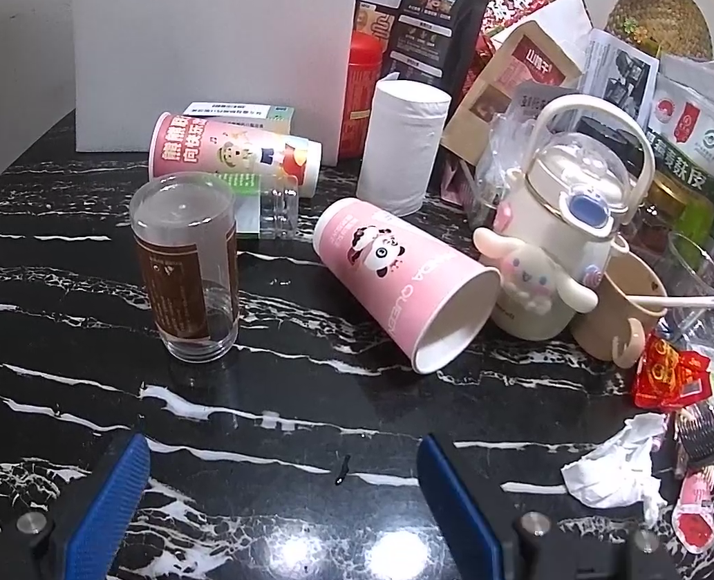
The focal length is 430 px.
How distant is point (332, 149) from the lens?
485mm

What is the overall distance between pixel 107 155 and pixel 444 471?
550mm

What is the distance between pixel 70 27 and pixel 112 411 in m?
0.692

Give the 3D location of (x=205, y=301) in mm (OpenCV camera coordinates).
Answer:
(-88, 6, 238)

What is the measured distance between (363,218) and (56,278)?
27.2 cm

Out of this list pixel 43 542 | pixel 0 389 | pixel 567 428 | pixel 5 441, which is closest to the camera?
pixel 43 542

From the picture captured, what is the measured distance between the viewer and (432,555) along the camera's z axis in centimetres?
21.5

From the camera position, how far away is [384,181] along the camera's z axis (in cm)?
42.0

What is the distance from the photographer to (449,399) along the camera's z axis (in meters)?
0.298

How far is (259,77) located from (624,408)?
49.8 centimetres

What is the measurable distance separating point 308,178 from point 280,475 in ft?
0.908

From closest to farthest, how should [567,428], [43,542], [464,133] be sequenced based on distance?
[43,542]
[567,428]
[464,133]

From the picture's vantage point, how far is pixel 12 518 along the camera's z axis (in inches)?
6.55

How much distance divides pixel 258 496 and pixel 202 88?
43.3 cm

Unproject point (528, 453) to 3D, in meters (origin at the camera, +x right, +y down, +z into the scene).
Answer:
(0.129, 0.114, 0.276)

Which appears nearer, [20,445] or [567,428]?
[20,445]

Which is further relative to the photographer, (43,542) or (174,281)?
(174,281)

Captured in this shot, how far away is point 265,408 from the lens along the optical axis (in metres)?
0.266

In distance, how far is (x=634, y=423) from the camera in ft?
0.817

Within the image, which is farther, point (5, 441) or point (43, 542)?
point (5, 441)

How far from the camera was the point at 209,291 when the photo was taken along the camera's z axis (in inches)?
9.22

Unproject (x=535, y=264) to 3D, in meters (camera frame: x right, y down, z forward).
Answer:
(0.126, -0.019, 0.280)

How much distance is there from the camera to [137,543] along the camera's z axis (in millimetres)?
184
